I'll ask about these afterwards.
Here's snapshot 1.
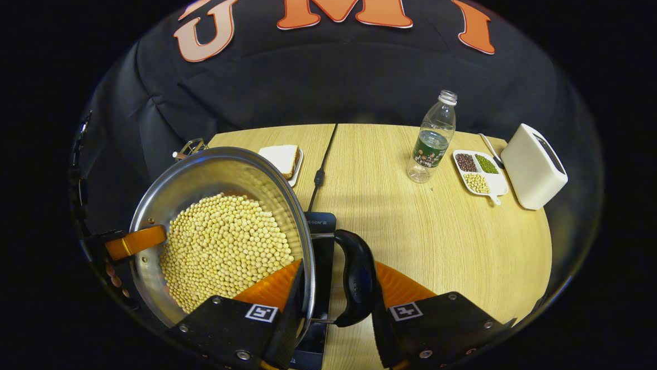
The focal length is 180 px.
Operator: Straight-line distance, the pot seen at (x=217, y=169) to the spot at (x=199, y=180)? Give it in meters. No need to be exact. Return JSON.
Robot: {"result_m": 0.05}
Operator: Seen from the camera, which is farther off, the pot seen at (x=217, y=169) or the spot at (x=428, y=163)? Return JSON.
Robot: {"result": "spot at (x=428, y=163)"}
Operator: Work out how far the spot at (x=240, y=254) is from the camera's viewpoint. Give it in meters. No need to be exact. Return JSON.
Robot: {"result_m": 0.17}
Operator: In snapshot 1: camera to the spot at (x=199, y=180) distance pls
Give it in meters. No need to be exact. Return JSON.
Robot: {"result_m": 0.20}
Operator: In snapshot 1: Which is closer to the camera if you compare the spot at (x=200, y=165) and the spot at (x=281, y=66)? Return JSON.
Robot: {"result": "spot at (x=200, y=165)"}
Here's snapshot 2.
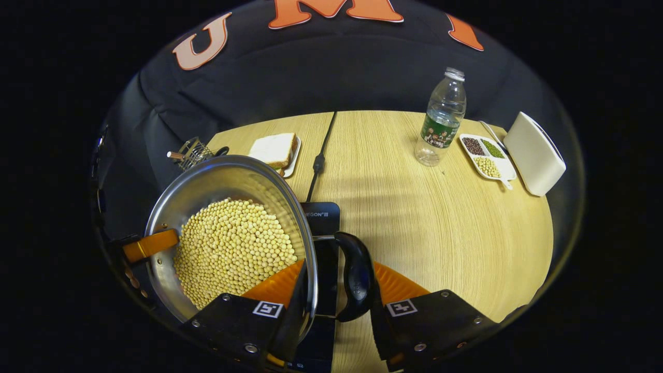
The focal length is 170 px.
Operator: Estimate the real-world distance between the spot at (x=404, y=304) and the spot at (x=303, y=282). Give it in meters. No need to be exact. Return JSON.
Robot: {"result_m": 0.07}
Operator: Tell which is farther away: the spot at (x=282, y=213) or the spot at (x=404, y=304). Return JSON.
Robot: {"result": "spot at (x=282, y=213)"}
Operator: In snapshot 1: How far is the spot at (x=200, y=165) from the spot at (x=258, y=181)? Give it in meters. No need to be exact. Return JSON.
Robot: {"result_m": 0.09}
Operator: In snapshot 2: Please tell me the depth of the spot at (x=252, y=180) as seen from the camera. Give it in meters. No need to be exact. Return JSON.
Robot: {"result_m": 0.18}
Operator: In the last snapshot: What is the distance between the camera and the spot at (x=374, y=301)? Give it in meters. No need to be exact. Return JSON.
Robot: {"result_m": 0.08}
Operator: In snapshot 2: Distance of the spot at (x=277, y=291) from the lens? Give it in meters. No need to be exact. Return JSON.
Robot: {"result_m": 0.08}
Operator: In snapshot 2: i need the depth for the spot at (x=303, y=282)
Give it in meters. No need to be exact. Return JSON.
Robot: {"result_m": 0.10}
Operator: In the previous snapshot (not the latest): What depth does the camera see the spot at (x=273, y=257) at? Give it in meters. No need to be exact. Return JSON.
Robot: {"result_m": 0.17}
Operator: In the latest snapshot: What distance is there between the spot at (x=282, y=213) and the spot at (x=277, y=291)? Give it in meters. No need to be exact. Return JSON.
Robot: {"result_m": 0.11}
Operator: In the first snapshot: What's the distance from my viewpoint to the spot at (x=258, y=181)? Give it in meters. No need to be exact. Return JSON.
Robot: {"result_m": 0.18}
